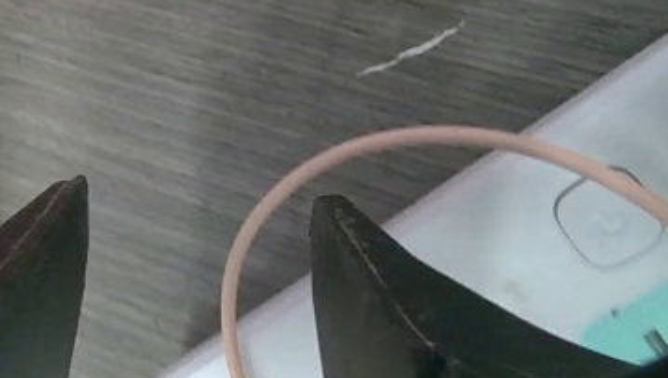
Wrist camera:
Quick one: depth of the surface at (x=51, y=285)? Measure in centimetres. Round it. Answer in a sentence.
Looking through the camera, the surface at (x=51, y=285) is about 12 cm away.
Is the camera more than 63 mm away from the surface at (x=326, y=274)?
yes
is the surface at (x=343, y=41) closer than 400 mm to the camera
yes
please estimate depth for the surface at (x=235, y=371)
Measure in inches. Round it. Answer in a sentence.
From the lens, the surface at (x=235, y=371) is about 7 in away.
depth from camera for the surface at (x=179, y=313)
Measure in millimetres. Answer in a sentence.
The range from the camera to the surface at (x=179, y=313) is 214 mm.
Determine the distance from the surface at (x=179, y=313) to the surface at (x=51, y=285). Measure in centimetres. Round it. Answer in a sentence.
The segment joining the surface at (x=179, y=313) and the surface at (x=51, y=285) has a length of 10 cm.
